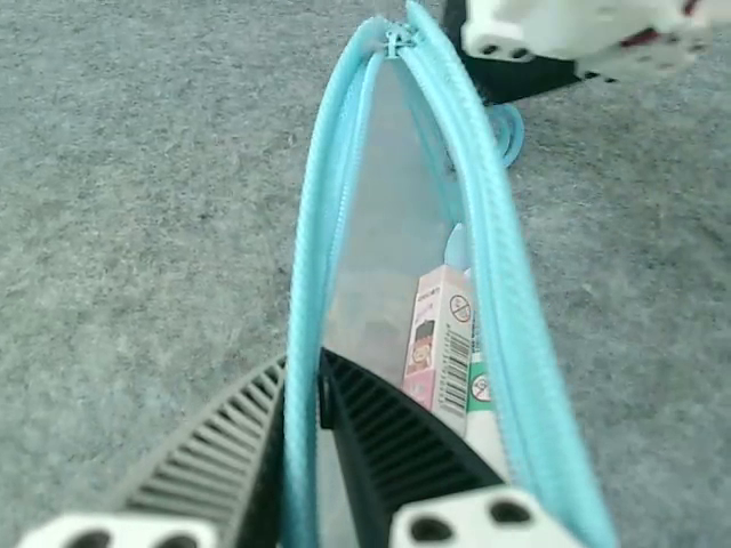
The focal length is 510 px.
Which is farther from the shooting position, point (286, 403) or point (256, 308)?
point (256, 308)

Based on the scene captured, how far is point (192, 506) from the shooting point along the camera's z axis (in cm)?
8.2

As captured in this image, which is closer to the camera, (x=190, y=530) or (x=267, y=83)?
(x=190, y=530)

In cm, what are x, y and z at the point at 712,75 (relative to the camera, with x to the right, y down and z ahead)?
(18.6, -11.0, 27.3)

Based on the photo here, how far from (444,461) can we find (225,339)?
0.14 m

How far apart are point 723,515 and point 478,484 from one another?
0.14 metres

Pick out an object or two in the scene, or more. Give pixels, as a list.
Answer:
- pink box (433, 336)
- zipper slider (394, 42)

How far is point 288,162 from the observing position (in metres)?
0.27

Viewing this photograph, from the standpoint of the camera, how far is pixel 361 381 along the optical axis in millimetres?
121

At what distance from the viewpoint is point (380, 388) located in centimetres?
11.8

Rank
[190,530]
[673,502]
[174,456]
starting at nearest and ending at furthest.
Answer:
[190,530] → [174,456] → [673,502]

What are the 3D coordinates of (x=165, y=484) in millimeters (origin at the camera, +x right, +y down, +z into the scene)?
(-33, 34, 87)

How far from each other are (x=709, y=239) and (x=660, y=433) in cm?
9.5

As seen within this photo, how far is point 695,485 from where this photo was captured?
0.591ft

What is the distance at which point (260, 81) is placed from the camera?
0.992ft

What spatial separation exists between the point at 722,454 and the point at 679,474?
1.9 centimetres

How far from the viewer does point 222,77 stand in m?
0.30

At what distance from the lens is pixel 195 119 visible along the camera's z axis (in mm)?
287
